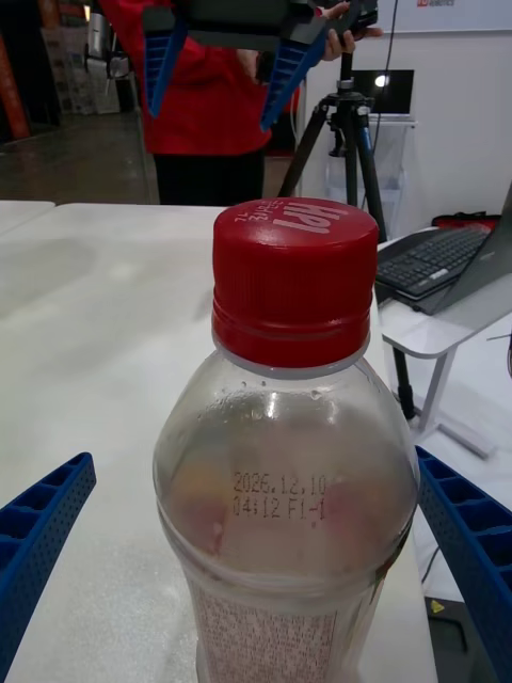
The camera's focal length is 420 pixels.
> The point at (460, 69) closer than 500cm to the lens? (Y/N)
Y
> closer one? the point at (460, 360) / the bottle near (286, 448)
bottle near (286, 448)
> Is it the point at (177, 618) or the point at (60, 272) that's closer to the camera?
point at (177, 618)
